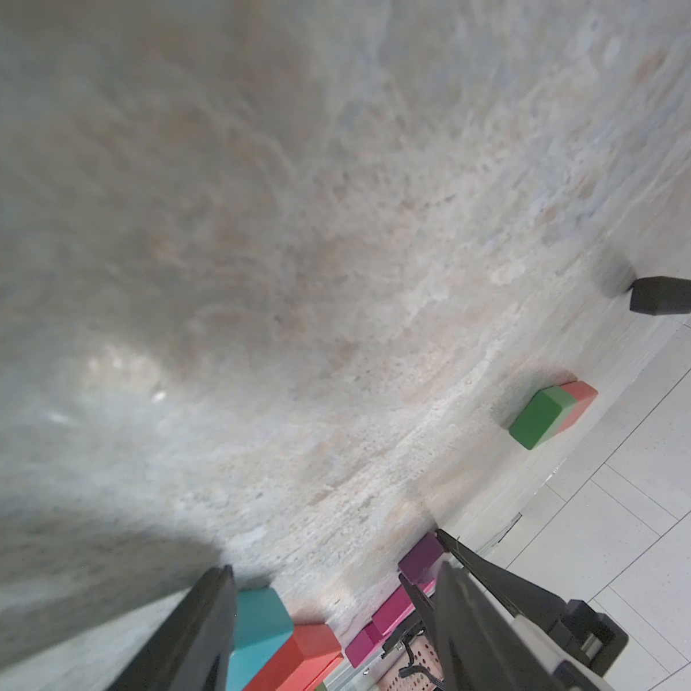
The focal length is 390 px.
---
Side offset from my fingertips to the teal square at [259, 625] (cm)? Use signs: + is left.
2.2
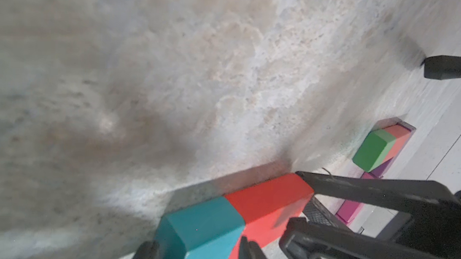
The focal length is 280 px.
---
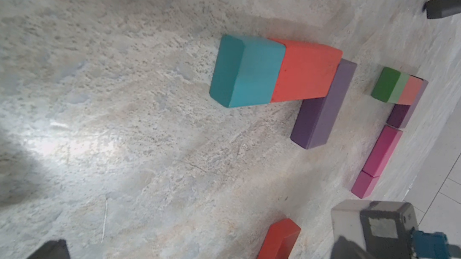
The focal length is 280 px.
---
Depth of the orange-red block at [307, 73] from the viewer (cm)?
15.6
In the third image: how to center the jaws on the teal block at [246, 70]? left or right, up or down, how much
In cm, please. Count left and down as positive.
-2.0, -3.9
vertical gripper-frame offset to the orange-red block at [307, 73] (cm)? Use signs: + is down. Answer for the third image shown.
-2.5
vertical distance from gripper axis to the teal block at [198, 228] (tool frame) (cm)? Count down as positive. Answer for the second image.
-0.5
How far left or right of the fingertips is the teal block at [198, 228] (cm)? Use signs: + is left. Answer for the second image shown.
0.1
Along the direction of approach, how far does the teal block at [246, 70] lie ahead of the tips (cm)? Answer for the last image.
5.4
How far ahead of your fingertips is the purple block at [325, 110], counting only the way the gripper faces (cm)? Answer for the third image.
10.0
